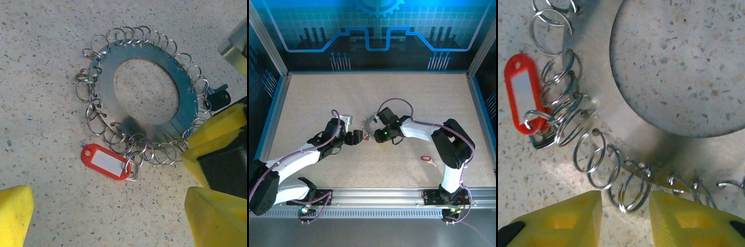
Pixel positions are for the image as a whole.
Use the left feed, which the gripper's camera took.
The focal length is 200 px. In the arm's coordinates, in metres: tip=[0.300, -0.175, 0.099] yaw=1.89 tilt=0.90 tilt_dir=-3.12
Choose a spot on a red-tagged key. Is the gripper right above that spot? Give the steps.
Red-tagged key: pixel (105, 162)
Going straight down, the gripper lands at: (73, 198)
Gap right in the image ≈ 0.026 m
Gap up in the image ≈ 0.032 m
Image right, in the arm's axes = (cos(yaw), sin(yaw)) = (cos(1.89), sin(1.89)) = (-0.314, 0.949)
Image up, in the arm's axes = (-sin(yaw), cos(yaw)) = (-0.949, -0.314)
Move = gap right × image right + gap up × image up = 0.026 × (-0.314, 0.949) + 0.032 × (-0.949, -0.314) = (-0.039, 0.015) m
Goal = tip + move = (0.300, -0.175) + (-0.039, 0.015) = (0.261, -0.160) m
Distance to move = √((-0.039)² + 0.015²) = 0.042 m
Lined up (within 0.02 m)? 0.042 ≥ 0.02, so no
